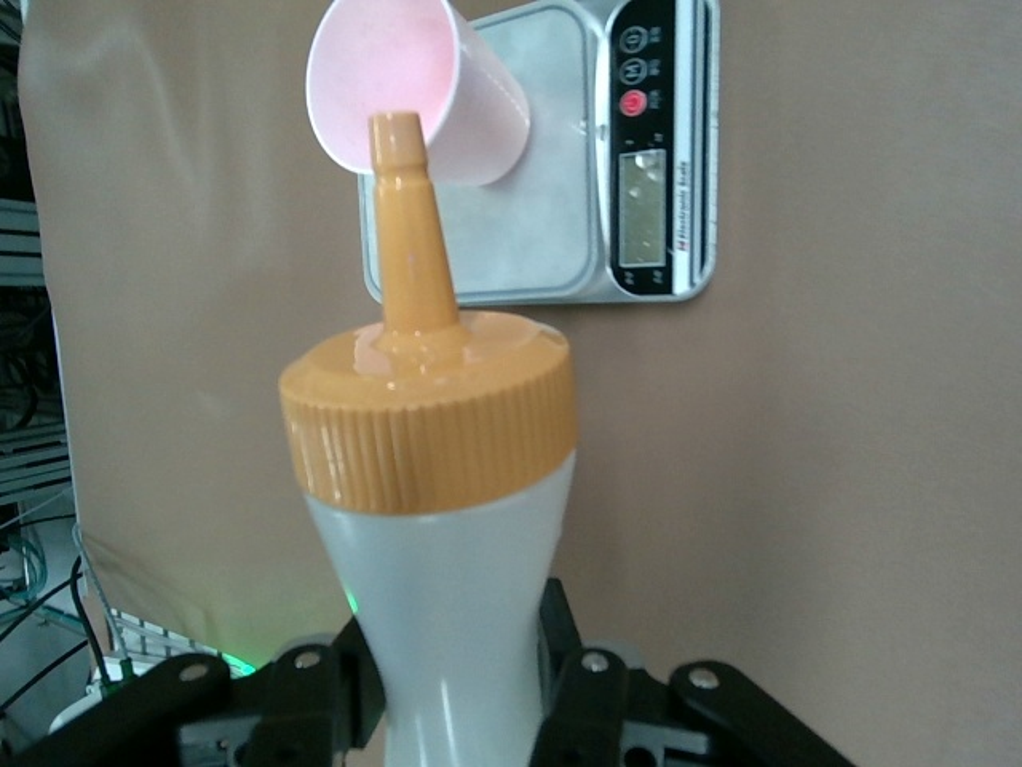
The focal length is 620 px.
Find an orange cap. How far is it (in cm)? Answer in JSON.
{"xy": [435, 408], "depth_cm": 9.3}
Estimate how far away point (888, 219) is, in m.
0.27
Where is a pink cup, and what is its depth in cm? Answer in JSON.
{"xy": [385, 55], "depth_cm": 25.9}
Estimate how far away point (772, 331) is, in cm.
30.1
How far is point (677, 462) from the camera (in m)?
0.33
